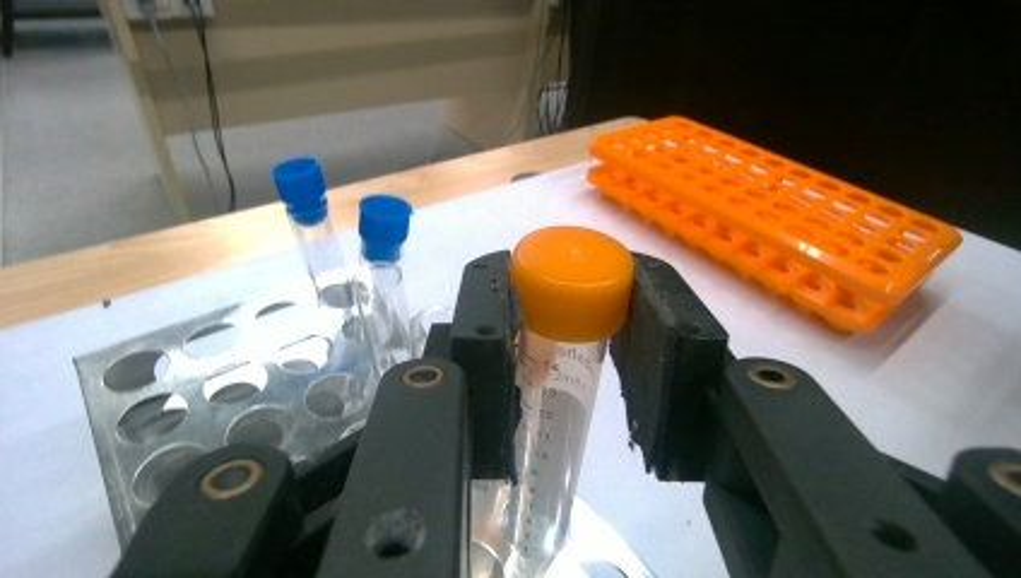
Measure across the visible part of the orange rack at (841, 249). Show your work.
Physical size ≈ 23.4 cm
Edges: (593, 153), (916, 286)
Apparent size = √((916 − 593)² + (286 − 153)²) = 349 px
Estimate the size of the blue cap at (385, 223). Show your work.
Physical size ≈ 2.0 cm
Edges: (385, 196), (385, 258)
Apparent size = 258 − 196 = 62 px
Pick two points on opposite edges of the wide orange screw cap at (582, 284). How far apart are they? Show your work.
Physical size ≈ 2.2 cm
Edges: (514, 284), (629, 284)
Apparent size = 629 − 514 = 115 px
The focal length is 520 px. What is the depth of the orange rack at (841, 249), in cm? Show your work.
Depth = focal length × physical size / apparent size = 520 × 23.4 / 349 = 34.9 cm
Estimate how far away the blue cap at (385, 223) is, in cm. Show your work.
Depth = focal length × physical size / apparent size = 520 × 2.0 / 62 = 16.8 cm
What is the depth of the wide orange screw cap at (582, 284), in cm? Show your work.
Depth = focal length × physical size / apparent size = 520 × 2.2 / 115 = 9.9 cm
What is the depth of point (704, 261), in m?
0.384
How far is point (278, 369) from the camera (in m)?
0.172
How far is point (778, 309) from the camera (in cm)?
34.4
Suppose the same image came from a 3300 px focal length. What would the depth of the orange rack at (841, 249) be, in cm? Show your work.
Depth = focal length × physical size / apparent size = 3300 × 23.4 / 349 = 221.3 cm
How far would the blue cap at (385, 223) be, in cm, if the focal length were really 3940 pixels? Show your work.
Depth = focal length × physical size / apparent size = 3940 × 2.0 / 62 = 127.1 cm
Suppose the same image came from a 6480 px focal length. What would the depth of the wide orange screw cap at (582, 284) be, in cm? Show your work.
Depth = focal length × physical size / apparent size = 6480 × 2.2 / 115 = 124.0 cm
